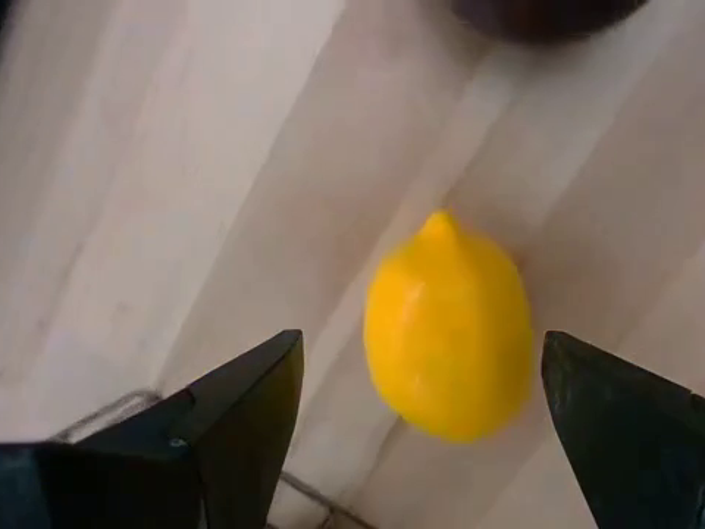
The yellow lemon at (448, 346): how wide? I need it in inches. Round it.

2 inches wide.

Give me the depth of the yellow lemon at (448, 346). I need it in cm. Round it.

13 centimetres, roughly.

